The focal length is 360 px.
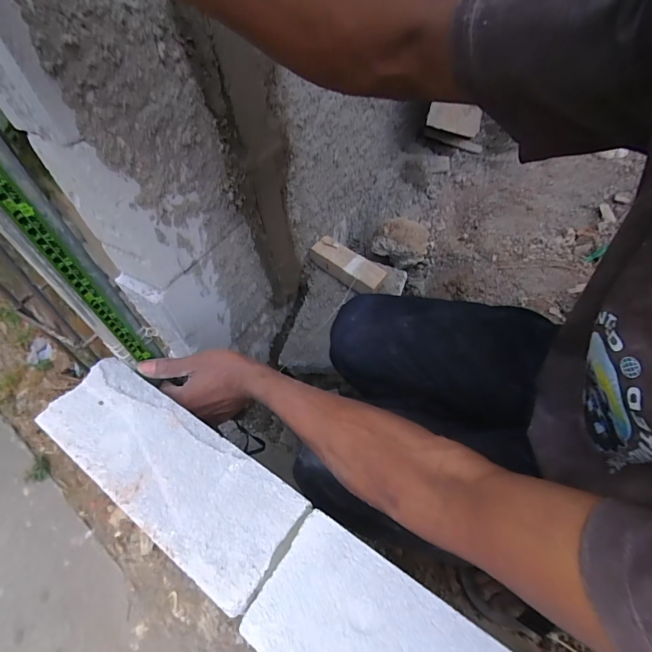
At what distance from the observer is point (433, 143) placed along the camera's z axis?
1.047m

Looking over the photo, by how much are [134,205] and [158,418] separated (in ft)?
0.805

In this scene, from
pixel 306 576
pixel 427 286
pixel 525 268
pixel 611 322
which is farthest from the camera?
pixel 427 286

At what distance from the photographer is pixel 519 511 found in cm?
21.8

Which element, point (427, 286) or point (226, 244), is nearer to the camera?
point (226, 244)

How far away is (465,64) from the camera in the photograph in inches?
10.59

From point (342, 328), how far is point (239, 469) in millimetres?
189

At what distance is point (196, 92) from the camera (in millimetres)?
426

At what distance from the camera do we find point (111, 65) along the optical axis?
1.122 feet

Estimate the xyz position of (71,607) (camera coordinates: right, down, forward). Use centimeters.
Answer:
(-93.1, 103.2, 131.2)

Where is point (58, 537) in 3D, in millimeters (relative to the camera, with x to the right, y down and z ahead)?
(-1048, 827, 1402)

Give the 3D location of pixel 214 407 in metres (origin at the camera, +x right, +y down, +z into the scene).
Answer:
(-0.138, 0.100, 0.441)

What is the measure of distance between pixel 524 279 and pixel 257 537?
66.6cm

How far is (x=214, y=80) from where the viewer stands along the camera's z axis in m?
0.430

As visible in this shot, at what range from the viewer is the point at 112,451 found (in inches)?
13.90

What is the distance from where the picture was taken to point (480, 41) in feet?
0.830

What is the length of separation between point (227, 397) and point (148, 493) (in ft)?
0.438

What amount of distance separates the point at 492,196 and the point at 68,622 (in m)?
1.964

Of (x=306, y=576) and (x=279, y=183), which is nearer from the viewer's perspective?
(x=306, y=576)

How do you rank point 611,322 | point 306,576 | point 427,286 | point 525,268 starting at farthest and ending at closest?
1. point 427,286
2. point 525,268
3. point 306,576
4. point 611,322

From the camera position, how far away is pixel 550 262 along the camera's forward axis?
734 millimetres

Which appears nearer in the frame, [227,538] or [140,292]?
[227,538]

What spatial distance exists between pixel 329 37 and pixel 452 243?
644mm
